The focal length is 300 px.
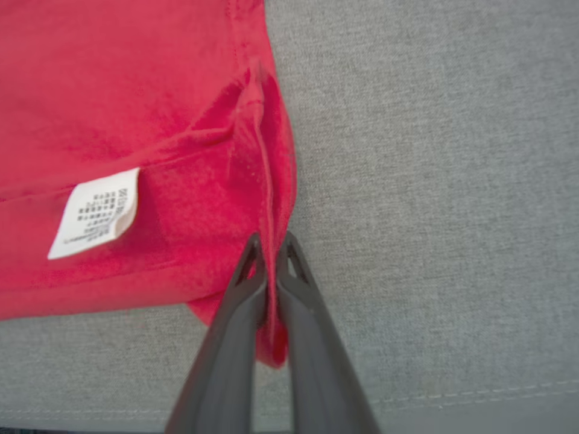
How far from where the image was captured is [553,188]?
0.125 m

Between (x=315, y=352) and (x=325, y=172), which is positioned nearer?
(x=315, y=352)

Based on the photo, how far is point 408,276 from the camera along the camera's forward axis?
0.408 ft

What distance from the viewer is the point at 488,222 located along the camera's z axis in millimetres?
125

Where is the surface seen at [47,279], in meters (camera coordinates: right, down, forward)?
(-0.119, 0.031, 0.134)

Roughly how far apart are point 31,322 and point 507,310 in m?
0.213

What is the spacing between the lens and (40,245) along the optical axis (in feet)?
0.433

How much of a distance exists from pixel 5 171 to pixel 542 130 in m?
0.250

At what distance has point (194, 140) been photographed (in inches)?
5.25

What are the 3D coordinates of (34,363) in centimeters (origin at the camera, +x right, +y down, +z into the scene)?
(-12.5, 7.2, 13.1)

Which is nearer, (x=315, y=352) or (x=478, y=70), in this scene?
(x=315, y=352)

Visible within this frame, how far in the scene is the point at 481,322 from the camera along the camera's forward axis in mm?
122

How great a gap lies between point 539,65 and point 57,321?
0.810ft

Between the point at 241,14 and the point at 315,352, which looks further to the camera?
the point at 241,14

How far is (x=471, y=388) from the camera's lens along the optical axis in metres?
0.122

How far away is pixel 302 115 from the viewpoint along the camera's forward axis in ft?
0.436

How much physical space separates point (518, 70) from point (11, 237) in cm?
24.5

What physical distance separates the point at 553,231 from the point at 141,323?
176mm

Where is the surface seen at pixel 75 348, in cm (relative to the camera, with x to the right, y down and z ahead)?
(-10.1, 6.2, 13.0)

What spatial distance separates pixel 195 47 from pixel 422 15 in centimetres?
10.7

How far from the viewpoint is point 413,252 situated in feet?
0.410
